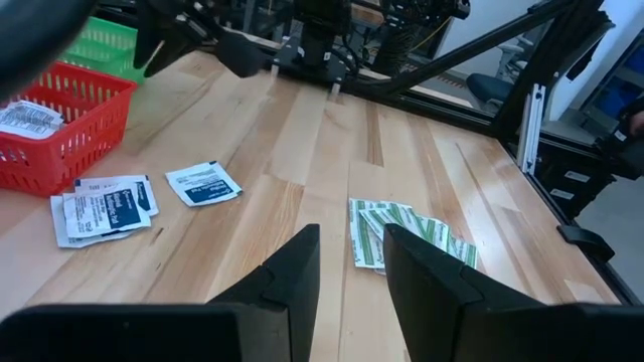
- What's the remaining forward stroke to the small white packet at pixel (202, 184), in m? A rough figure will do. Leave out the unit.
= 0.17
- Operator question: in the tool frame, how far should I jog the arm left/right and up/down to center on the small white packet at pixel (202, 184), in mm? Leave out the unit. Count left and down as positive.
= +116, +41
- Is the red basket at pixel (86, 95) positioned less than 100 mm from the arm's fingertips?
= no
